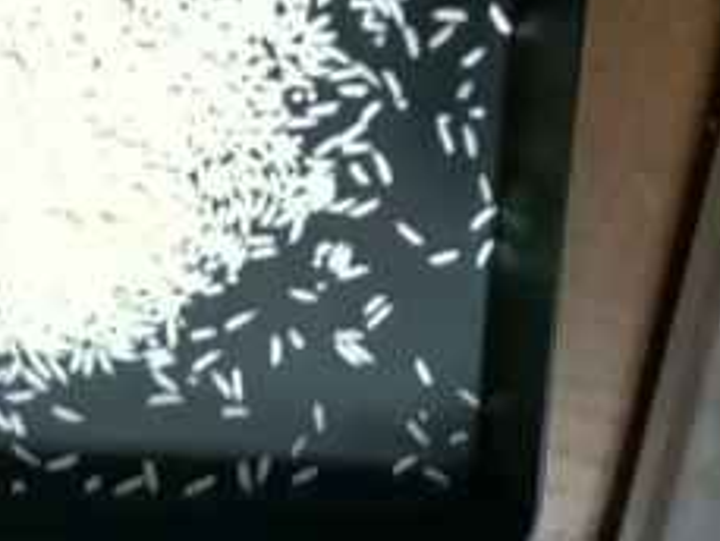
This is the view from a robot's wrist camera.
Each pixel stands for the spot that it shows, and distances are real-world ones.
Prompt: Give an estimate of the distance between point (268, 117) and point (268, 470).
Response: approximately 76 millimeters

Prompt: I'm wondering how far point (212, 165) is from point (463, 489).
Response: approximately 88 millimeters

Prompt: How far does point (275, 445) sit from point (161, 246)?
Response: approximately 48 millimeters

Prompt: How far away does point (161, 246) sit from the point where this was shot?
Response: approximately 228 millimeters

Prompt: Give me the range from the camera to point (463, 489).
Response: approximately 232 millimeters

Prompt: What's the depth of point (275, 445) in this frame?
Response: approximately 234 millimeters

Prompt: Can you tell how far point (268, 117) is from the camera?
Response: approximately 222 millimeters

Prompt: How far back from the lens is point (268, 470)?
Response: approximately 235 millimeters

